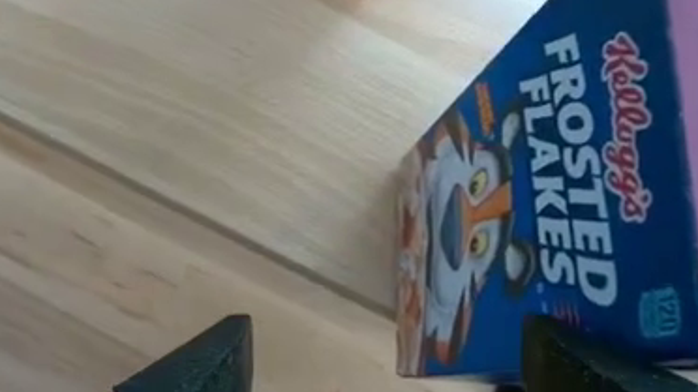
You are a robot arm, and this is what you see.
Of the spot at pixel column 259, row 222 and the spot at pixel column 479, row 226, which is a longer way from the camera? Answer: Comparing the spot at pixel column 479, row 226 and the spot at pixel column 259, row 222, the more distant object is the spot at pixel column 259, row 222.
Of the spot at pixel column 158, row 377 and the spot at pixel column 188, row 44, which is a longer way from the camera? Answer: Comparing the spot at pixel column 188, row 44 and the spot at pixel column 158, row 377, the more distant object is the spot at pixel column 188, row 44.
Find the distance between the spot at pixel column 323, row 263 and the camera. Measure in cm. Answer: The distance from the camera to the spot at pixel column 323, row 263 is 19.3 centimeters.
